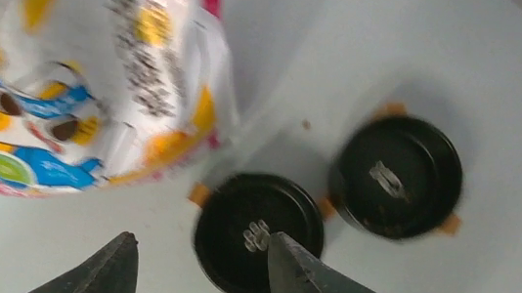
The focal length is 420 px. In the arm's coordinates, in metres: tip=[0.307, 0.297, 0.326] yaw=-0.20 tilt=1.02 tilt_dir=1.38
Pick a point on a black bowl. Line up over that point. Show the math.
Black bowl: at (396, 176)
Going straight down, the gripper lands at: (210, 244)
Gap right in the picture ~ 0.198 m
Gap up in the picture ~ 0.071 m
Picture right, in the arm's axes = (cos(yaw), sin(yaw)) = (cos(-0.20), sin(-0.20)) = (0.980, -0.199)
Picture up, in the arm's axes = (-sin(yaw), cos(yaw)) = (0.199, 0.980)
Move = gap right * picture right + gap up * picture up = 0.198 * (0.980, -0.199) + 0.071 * (0.199, 0.980) = (0.208, 0.030) m
New position = tip + move = (0.307, 0.297) + (0.208, 0.030) = (0.515, 0.327) m
Length of the move = sqrt(0.208**2 + 0.030**2) = 0.210 m
Lined up before the move (within 0.02 m)? 0.210 >= 0.02, so no
